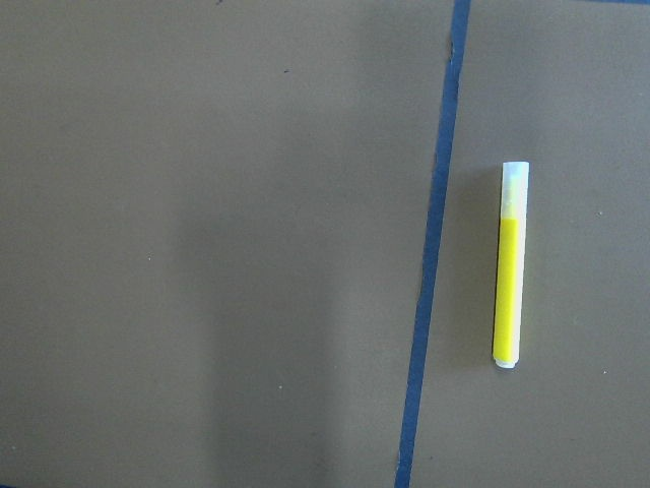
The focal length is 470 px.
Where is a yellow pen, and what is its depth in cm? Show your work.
Pixel: (515, 172)
Opposite edges: (505, 367), (516, 162)
Size in pixels = sqrt((516 - 505)**2 + (367 - 162)**2) = 205 px
True size ~ 13.2 cm
Distance = focal length * true size / size in pixels = 470 * 13.2 / 205 = 30.3 cm
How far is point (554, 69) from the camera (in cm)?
29.5
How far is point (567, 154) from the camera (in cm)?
29.9
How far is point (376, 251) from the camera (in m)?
0.319
